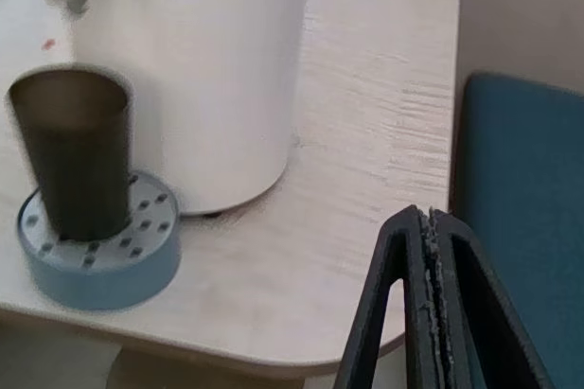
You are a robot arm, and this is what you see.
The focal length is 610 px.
Operator: Is the cup narrow enough to fit in a gripper that opens to 34 mm?
a: No
b: Yes
Robot: a
Operator: left or right: which way must the cup shift to be centred horizontally in the frame?
a: right
b: left
Robot: a
